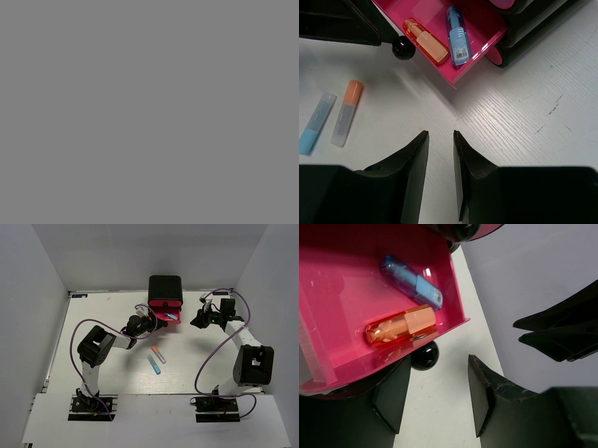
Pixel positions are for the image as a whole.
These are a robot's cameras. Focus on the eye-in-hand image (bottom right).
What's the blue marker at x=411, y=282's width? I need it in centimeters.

The blue marker at x=411, y=282: about 2.5 cm.

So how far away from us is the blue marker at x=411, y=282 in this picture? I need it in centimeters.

I'd estimate 17.7 cm.

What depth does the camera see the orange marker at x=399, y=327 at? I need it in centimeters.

The depth is 15.2 cm.

